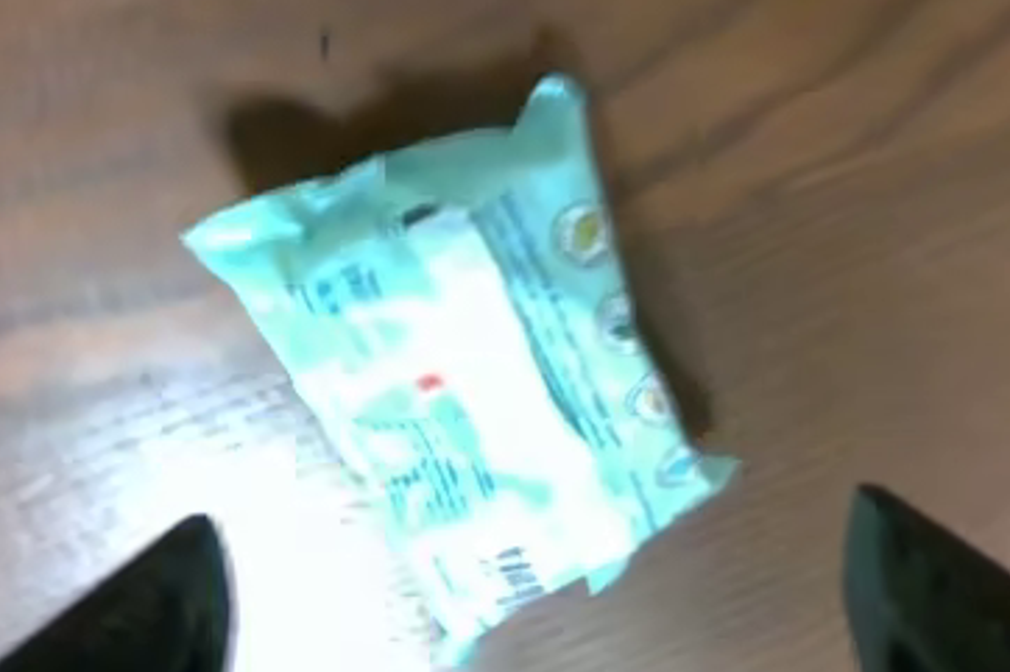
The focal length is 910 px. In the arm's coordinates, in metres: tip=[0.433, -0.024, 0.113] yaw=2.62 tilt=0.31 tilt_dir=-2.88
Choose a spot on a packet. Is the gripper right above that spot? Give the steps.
Packet: pixel (422, 274)
Spot straight below the gripper: (416, 333)
Error right in the picture ≈ 0.002 m
Error up in the picture ≈ 0.013 m
Picture right, in the arm's axes = (cos(yaw), sin(yaw)) = (cos(2.62), sin(2.62)) = (-0.867, 0.498)
Picture up, in the arm's axes = (-sin(yaw), cos(yaw)) = (-0.498, -0.867)
Move = error right · picture right + error up · picture up = 0.002 · (-0.867, 0.498) + 0.013 · (-0.498, -0.867) = (-0.008, -0.010) m
Target = tip + move = (0.433, -0.024) + (-0.008, -0.010) = (0.425, -0.034) m
Distance to move = √((-0.008)² + (-0.010)²) = 0.013 m
Lined up (within 0.02 m)? 0.013 < 0.02, so yes
